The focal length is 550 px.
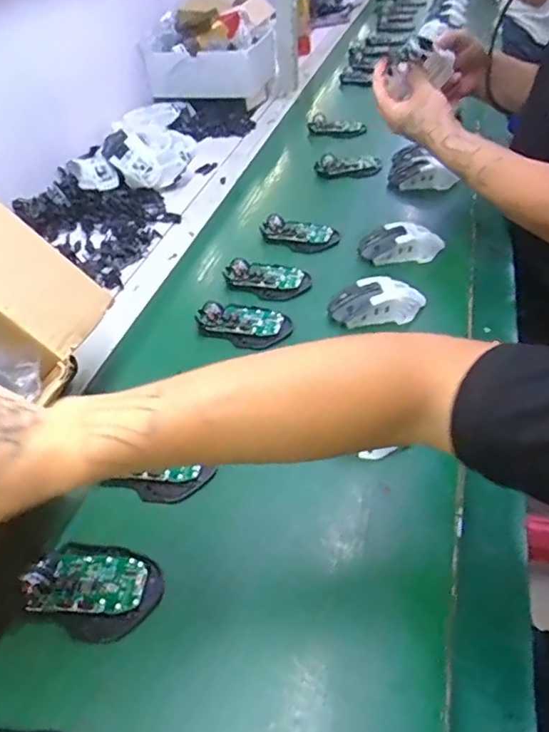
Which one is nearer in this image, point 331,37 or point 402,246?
point 402,246

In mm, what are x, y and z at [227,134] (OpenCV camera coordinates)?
(-99, -486, 1168)

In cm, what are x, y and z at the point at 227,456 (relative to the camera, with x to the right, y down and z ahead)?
(-2.8, 5.4, 32.6)

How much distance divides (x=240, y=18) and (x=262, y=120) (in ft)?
0.666

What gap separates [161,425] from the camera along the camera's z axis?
1.013 feet

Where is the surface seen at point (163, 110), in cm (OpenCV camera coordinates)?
(-23.1, -53.2, 115.7)

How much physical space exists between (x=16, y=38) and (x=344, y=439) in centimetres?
104.6

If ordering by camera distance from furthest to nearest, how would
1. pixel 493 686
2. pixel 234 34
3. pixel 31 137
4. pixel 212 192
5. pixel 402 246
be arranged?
pixel 234 34 > pixel 31 137 > pixel 212 192 > pixel 402 246 > pixel 493 686

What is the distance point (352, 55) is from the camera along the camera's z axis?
58.73 inches

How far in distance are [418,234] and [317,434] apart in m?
0.499

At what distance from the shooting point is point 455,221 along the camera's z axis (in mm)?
839

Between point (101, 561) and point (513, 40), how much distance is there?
2.189 meters

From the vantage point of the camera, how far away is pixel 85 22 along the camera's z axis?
41.77 inches

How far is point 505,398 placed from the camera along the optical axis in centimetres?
28.4

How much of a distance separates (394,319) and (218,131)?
72.7cm

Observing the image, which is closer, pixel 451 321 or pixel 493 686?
pixel 493 686

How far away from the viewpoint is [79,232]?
87.2 cm

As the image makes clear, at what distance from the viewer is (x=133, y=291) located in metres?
0.750

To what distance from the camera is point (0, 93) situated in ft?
3.340

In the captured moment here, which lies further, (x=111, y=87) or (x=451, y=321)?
(x=111, y=87)

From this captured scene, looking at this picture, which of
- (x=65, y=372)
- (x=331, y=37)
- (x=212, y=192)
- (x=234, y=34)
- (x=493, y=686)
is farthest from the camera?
(x=331, y=37)

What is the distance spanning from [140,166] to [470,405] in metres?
0.804

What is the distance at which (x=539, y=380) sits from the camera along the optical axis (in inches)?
11.13
